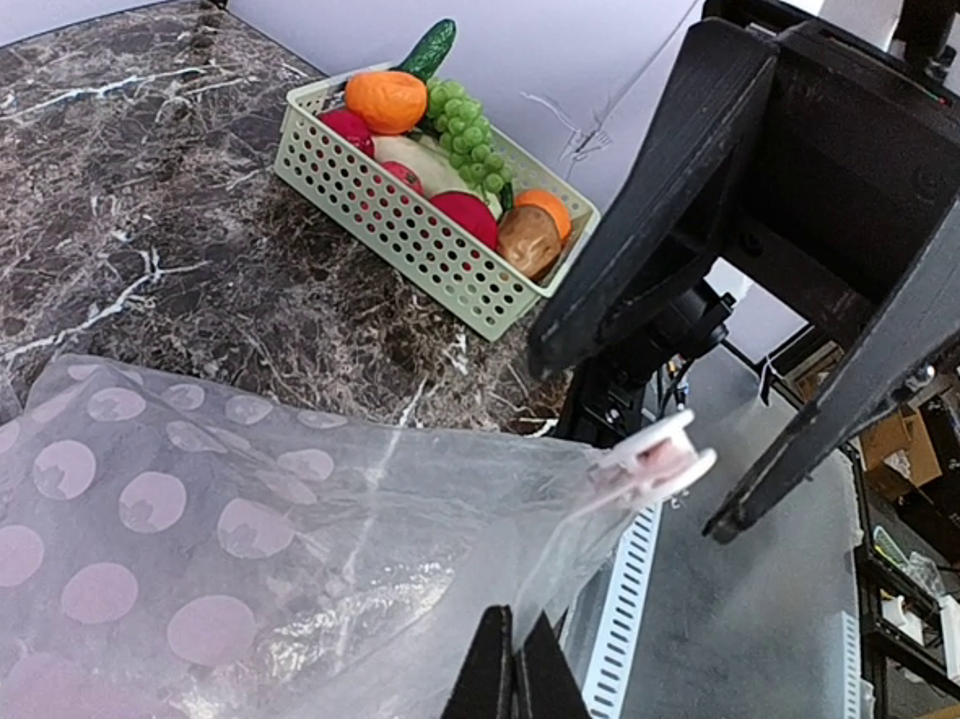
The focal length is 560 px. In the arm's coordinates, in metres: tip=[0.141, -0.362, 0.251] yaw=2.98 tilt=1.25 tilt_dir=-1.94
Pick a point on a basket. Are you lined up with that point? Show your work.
Basket: pixel (391, 218)
Going straight down, the gripper lands at: (278, 699)
Offset right in the picture: about 0.001 m
Offset up in the picture: about 0.365 m
Picture right, in the arm's axes = (cos(yaw), sin(yaw)) = (cos(2.98), sin(2.98)) = (-0.987, 0.161)
Picture up, in the arm's axes = (-sin(yaw), cos(yaw)) = (-0.161, -0.987)
Move = offset right * picture right + offset up * picture up = 0.001 * (-0.987, 0.161) + 0.365 * (-0.161, -0.987) = (-0.060, -0.360) m
Goal = tip + move = (0.141, -0.362) + (-0.060, -0.360) = (0.081, -0.722) m
Length of the move = sqrt((-0.060)^2 + (-0.360)^2) = 0.365 m
Lined up (within 0.02 m)? 0.365 >= 0.02, so no
